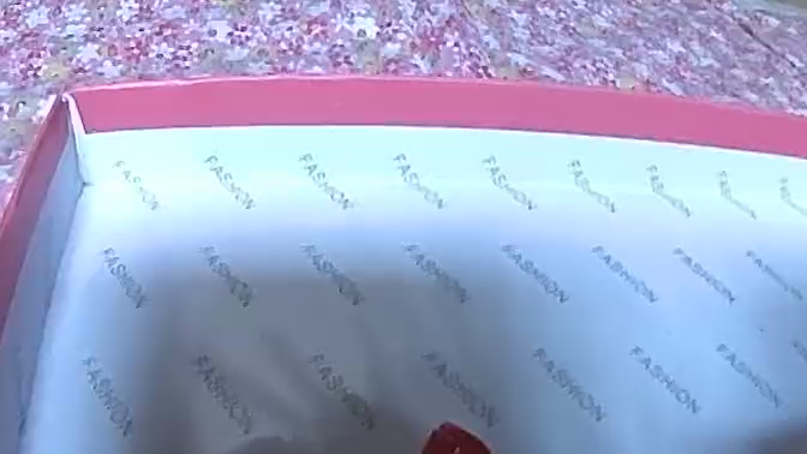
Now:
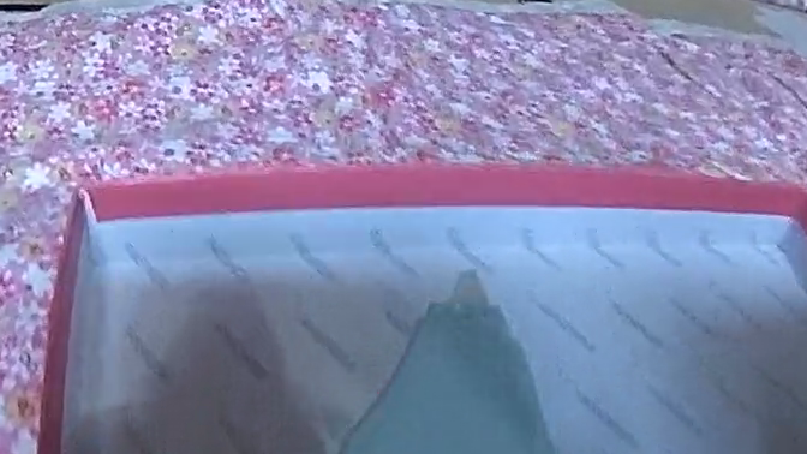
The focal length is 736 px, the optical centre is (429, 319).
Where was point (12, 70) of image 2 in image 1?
[44, 13]
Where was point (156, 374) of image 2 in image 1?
[129, 297]
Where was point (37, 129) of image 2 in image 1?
[62, 68]
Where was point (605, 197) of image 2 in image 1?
[669, 129]
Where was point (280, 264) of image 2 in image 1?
[288, 187]
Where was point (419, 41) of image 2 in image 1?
out of view
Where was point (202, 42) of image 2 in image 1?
out of view
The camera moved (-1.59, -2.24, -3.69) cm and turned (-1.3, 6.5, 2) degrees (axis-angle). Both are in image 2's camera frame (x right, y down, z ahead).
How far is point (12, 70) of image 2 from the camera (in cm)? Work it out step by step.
In image 1: (44, 13)
Lens distortion: too large to triangulate
Depth ≈ 30.7 cm
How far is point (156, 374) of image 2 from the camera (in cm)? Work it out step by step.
In image 1: (129, 297)
Lens distortion: too large to triangulate
Depth ≈ 20.0 cm
